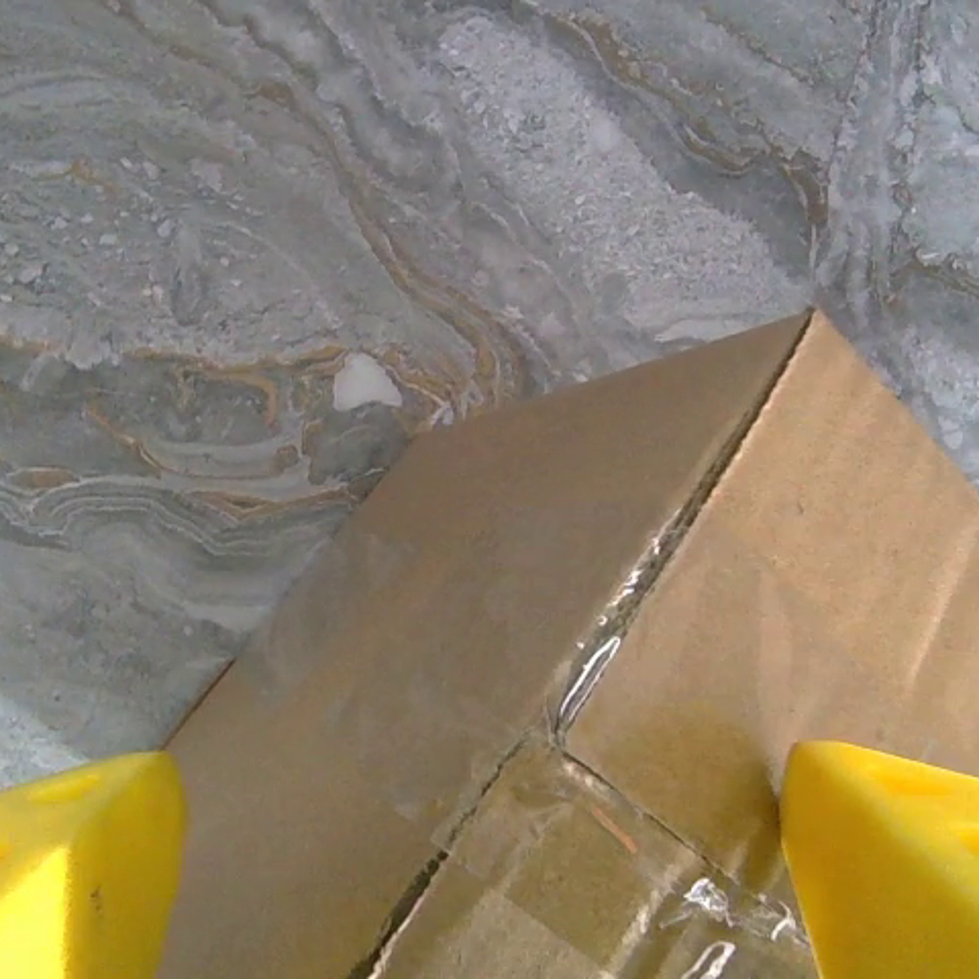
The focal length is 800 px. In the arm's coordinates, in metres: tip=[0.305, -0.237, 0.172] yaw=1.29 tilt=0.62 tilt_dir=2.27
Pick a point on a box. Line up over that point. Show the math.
Box: pixel (720, 555)
Spot straight below the gripper: (290, 645)
Offset right in the picture ≈ 0.029 m
Offset up in the picture ≈ 0.027 m
Picture right, in the arm's axes = (cos(yaw), sin(yaw)) = (cos(1.29), sin(1.29)) = (0.277, 0.961)
Picture up, in the arm's axes = (-sin(yaw), cos(yaw)) = (-0.961, 0.277)
Move = offset right × picture right + offset up × picture up = 0.029 × (0.277, 0.961) + 0.027 × (-0.961, 0.277) = (-0.018, 0.035) m
Target = tip + move = (0.305, -0.237) + (-0.018, 0.035) = (0.287, -0.202) m
Length of the move = √((-0.018)² + 0.035²) = 0.039 m
Lined up to begin with (within 0.02 m)? 0.039 ≥ 0.02, so no
